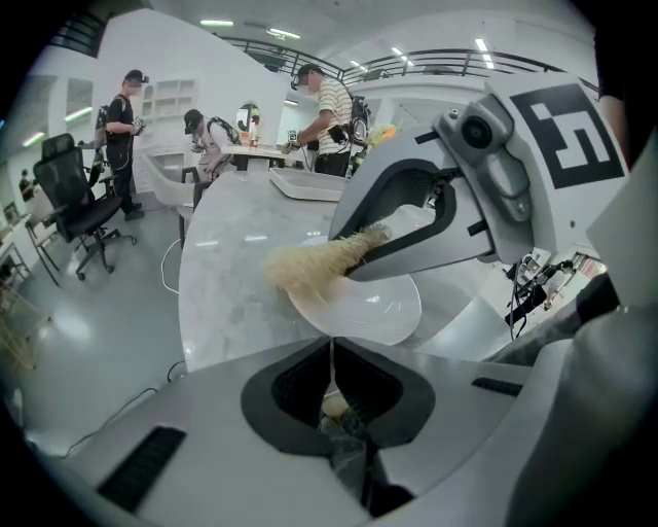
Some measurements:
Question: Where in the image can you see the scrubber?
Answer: [308, 267]

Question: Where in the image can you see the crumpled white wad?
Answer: Not in view

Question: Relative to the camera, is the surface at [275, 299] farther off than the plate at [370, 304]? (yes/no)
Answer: No

